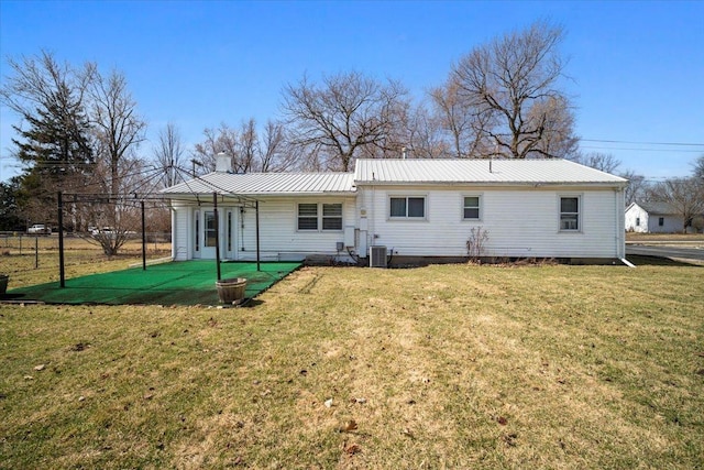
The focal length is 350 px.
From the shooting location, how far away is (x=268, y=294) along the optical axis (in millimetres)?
7906

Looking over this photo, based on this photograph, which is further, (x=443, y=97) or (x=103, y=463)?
(x=443, y=97)

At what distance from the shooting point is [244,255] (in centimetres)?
1442

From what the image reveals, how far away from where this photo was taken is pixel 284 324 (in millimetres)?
5672

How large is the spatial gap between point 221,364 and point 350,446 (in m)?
2.12

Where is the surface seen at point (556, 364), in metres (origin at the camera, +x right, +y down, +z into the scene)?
(2.41, 1.53, 4.10)

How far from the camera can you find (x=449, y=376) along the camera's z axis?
380 cm

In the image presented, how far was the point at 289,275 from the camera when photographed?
10742 mm

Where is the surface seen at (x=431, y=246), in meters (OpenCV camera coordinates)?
(3.11, 0.43, 13.54)

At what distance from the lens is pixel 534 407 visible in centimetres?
318

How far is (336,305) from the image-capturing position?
6910 mm

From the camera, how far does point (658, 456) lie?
2506 millimetres

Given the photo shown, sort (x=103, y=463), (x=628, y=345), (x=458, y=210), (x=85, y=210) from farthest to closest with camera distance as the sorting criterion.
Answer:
1. (x=85, y=210)
2. (x=458, y=210)
3. (x=628, y=345)
4. (x=103, y=463)

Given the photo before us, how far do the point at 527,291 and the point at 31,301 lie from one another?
10.8 m

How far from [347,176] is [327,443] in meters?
14.4

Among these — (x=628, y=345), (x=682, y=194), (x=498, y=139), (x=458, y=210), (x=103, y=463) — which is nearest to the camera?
(x=103, y=463)

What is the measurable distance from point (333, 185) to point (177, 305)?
8.71 m

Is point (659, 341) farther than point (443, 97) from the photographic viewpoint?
No

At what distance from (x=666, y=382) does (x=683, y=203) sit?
6044 centimetres

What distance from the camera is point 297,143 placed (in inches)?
1210

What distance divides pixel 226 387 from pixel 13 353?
3114 mm

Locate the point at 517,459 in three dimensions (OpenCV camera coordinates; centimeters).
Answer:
(119, 161, 249)
